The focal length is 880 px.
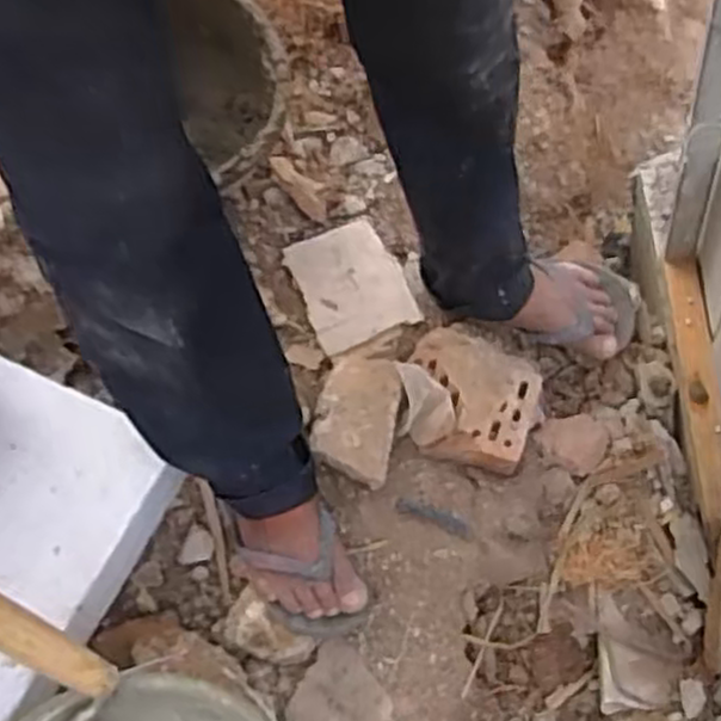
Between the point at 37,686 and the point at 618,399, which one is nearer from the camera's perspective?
the point at 37,686

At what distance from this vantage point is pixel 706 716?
870mm

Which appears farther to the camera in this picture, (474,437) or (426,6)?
(474,437)

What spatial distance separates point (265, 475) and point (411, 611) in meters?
0.219

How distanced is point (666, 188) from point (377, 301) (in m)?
0.398

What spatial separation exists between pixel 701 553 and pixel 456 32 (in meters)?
0.614

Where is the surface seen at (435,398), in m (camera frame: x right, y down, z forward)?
(0.087, 0.044, 0.979)

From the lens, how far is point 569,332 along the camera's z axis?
1.002 metres

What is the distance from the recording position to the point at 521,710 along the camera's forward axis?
2.919 feet

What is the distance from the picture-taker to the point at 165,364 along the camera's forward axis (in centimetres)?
72.0

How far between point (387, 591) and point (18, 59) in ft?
1.964

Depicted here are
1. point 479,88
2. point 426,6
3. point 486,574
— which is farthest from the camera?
point 486,574

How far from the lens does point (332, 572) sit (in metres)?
0.891

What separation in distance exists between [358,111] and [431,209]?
0.354m

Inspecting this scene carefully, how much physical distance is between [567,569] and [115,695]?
48.4cm

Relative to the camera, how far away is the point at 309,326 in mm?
1068

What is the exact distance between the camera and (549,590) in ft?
3.164

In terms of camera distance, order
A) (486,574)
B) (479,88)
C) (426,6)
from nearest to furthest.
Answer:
(426,6) < (479,88) < (486,574)

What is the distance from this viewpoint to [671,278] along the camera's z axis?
41.43 inches

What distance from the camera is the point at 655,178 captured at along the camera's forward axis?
3.702 feet

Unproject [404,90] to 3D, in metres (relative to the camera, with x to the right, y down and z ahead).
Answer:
(0.042, -0.211, 0.742)

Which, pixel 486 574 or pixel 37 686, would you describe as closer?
pixel 37 686

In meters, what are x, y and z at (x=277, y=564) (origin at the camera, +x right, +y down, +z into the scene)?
(-0.078, 0.207, 0.896)
